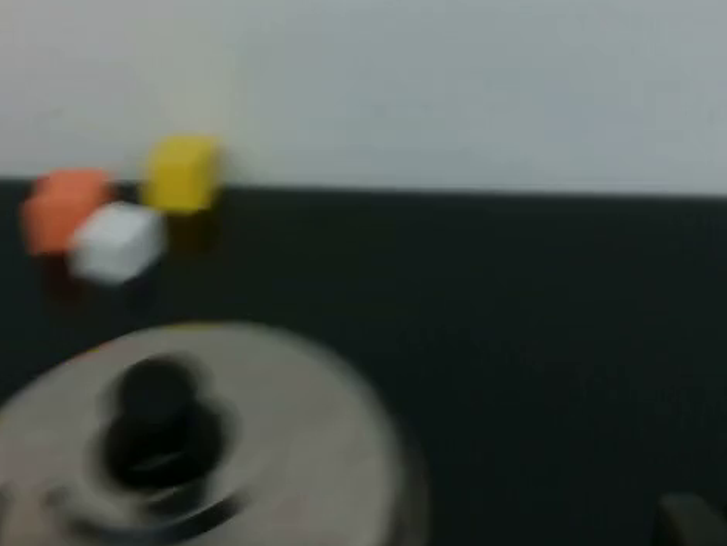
Where in the image do you see the lid, and how far from the camera (in cm)? x=169, y=514, 34.8 centimetres
What is the distance between the camera and pixel x=336, y=191? roughly 61.0 centimetres
